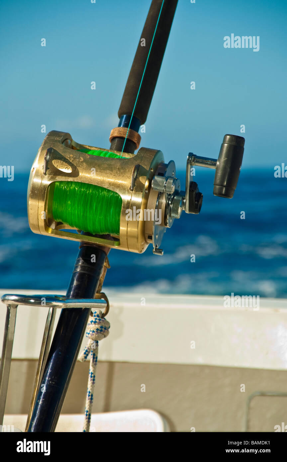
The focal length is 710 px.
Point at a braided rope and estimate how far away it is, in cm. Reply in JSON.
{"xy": [92, 347], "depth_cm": 69.6}
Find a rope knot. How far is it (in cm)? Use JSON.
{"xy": [95, 335], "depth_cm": 68.7}
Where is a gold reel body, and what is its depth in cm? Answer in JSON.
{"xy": [97, 174], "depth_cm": 60.2}
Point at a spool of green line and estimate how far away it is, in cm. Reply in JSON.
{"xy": [88, 203], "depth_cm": 61.6}
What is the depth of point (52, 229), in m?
0.638
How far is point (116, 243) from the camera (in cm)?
62.3
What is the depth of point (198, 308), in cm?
80.7
